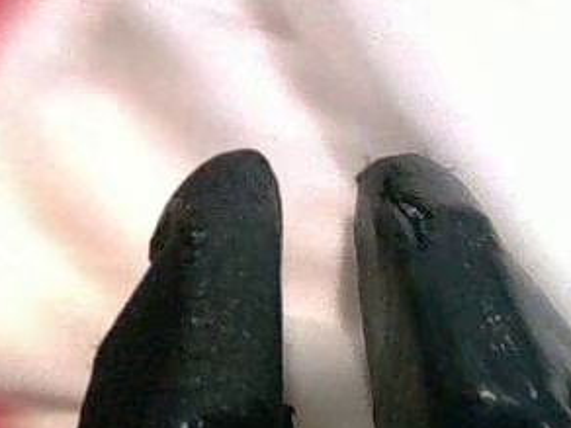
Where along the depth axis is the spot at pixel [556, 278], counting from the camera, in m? approx. 0.089 metres
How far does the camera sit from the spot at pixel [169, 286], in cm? approx. 7.1 centimetres
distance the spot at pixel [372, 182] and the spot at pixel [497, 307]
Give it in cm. approx. 2.4 centimetres
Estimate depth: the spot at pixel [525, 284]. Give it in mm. approx. 72 millimetres
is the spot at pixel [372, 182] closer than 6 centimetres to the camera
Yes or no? no
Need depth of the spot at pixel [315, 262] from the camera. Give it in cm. approx. 9.6 centimetres
